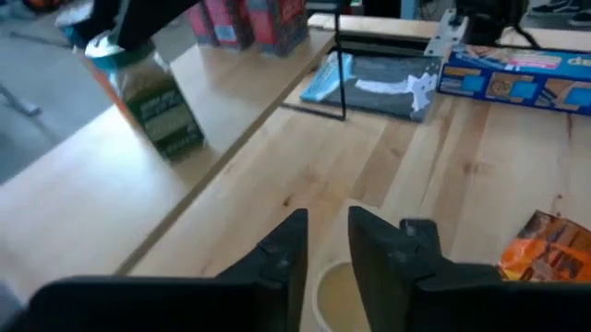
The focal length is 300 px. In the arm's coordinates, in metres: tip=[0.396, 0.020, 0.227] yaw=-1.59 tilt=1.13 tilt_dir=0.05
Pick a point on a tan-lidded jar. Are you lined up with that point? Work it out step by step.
Tan-lidded jar: at (337, 295)
Going straight down, the gripper lands at: (341, 325)
Gap right in the picture ≈ -0.001 m
Gap up in the picture ≈ 0.019 m
Picture right, in the arm's axes = (cos(yaw), sin(yaw)) = (cos(-1.59), sin(-1.59)) = (-0.019, -1.000)
Picture up, in the arm's axes = (-sin(yaw), cos(yaw)) = (1.000, -0.019)
Move = gap right × picture right + gap up × picture up = -0.001 × (-0.019, -1.000) + 0.019 × (1.000, -0.019) = (0.019, 0.001) m
Target = tip + move = (0.396, 0.020) + (0.019, 0.001) = (0.415, 0.021) m
Length of the move = √(0.019² + 0.001²) = 0.019 m
Lined up (within 0.02 m)? 0.019 < 0.02, so yes
